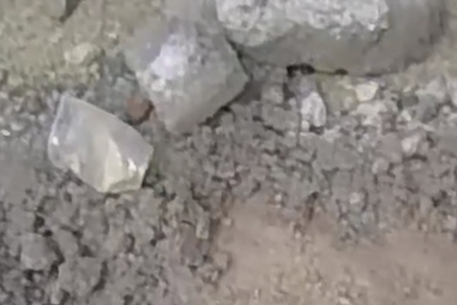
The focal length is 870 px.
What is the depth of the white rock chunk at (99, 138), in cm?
77.5
